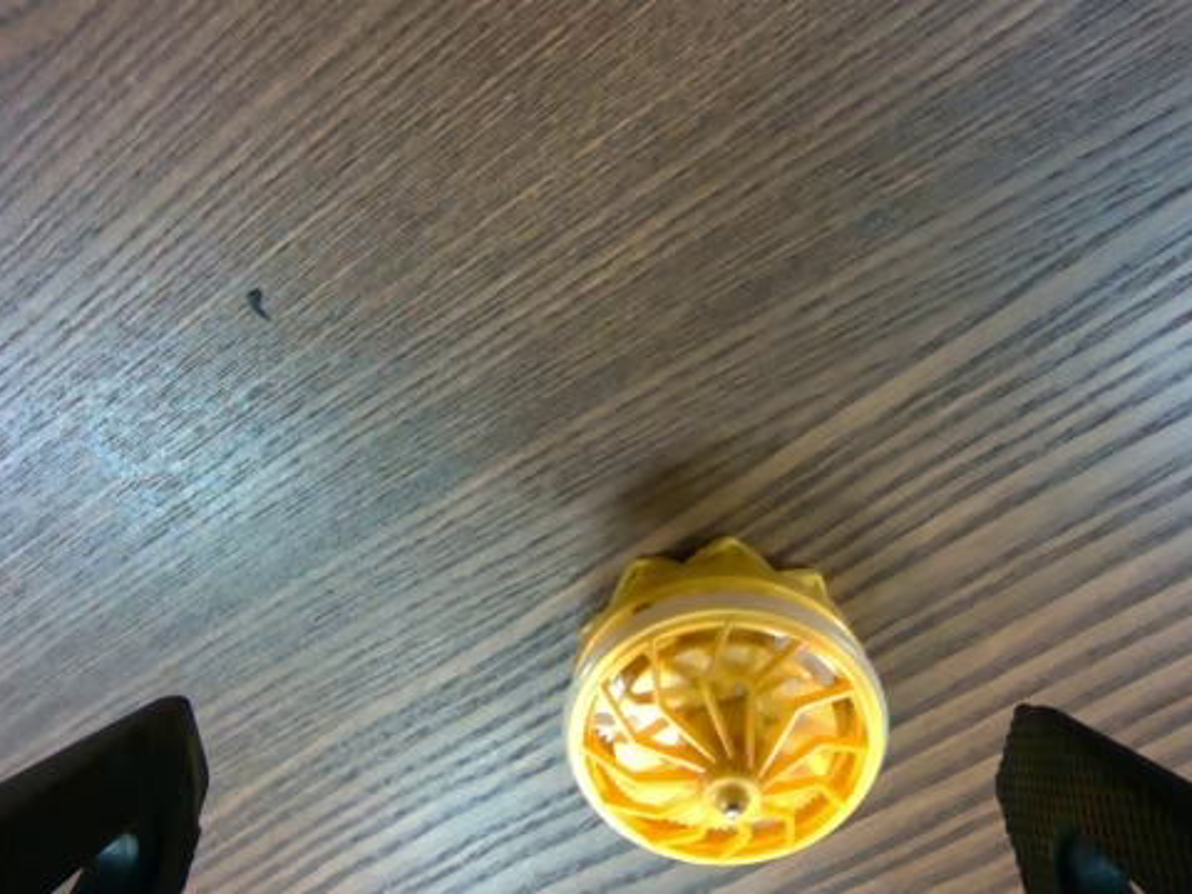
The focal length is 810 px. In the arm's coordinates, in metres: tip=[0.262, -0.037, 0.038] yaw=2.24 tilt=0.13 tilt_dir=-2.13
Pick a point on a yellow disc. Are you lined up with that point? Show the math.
Yellow disc: at (723, 704)
Going straight down, the gripper lands at: (618, 593)
Offset right in the image ≈ 0.016 m
Offset up in the image ≈ -0.012 m
Image right, in the arm's axes = (cos(yaw), sin(yaw)) = (cos(2.24), sin(2.24)) = (-0.620, 0.784)
Image up, in the arm's axes = (-sin(yaw), cos(yaw)) = (-0.784, -0.620)
Move = offset right × image right + offset up × image up = 0.016 × (-0.620, 0.784) + (-0.012) × (-0.784, -0.620) = (-0.001, 0.020) m
New position = tip + move = (0.262, -0.037) + (-0.001, 0.020) = (0.261, -0.017) m
Length of the move = √((-0.001)² + 0.020²) = 0.02002 m
Lined up (within 0.02 m)? 0.02002 ≥ 0.02, so no
